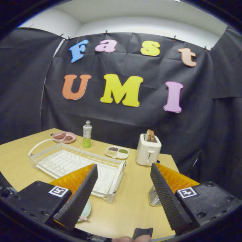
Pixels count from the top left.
Q1. Given the green bottle at (86,135) and the wooden table at (129,201), return the one farther from the camera.
A1. the green bottle

Q2. Can you measure the green bottle at (86,135) to the divided snack dish at (117,152) (millimeters)?
A2. ~244mm

Q3. Please tell me the depth of point (53,95) as seen from the camera. [millimeters]
A3. ~919mm

